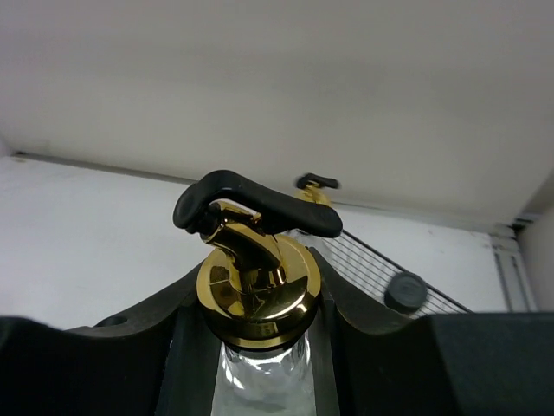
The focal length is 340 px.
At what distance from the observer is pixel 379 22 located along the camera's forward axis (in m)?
0.468

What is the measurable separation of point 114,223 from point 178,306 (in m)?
0.657

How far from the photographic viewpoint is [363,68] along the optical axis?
20.42 inches

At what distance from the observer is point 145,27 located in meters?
0.535

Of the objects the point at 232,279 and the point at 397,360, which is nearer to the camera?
the point at 397,360

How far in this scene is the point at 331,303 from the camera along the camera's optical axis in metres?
0.085

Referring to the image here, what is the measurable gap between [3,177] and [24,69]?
259mm

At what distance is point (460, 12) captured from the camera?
441mm

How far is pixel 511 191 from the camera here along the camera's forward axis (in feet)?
2.065

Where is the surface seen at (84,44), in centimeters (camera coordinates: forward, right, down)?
(57.7, -33.2, -28.3)

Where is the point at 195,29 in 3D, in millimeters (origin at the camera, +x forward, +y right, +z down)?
(523, -129, -278)

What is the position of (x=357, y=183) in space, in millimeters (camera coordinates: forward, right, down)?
(684, 156, -54)

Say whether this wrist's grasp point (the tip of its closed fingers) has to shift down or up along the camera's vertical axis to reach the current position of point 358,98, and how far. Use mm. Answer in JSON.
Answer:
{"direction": "up", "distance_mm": 201}

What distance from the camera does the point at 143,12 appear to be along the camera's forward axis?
0.519 m

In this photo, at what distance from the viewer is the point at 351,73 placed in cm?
52.7

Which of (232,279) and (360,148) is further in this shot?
(360,148)

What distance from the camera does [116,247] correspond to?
631 mm

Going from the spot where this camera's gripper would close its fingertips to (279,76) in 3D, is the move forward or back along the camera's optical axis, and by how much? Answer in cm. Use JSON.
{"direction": "forward", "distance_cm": 40.4}

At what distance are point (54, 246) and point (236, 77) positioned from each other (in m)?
0.455

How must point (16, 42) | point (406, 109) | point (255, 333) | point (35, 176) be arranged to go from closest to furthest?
point (255, 333), point (406, 109), point (16, 42), point (35, 176)

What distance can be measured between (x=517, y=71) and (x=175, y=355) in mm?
589

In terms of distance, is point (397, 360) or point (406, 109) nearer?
point (397, 360)

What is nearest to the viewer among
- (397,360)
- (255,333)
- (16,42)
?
(397,360)

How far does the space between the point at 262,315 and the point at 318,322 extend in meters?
0.016

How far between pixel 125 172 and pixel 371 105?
1.800 ft

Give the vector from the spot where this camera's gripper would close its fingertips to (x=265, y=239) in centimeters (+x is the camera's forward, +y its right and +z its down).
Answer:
(-5.5, 0.2, -1.1)

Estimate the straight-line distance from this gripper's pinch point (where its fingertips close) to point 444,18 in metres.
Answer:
0.465
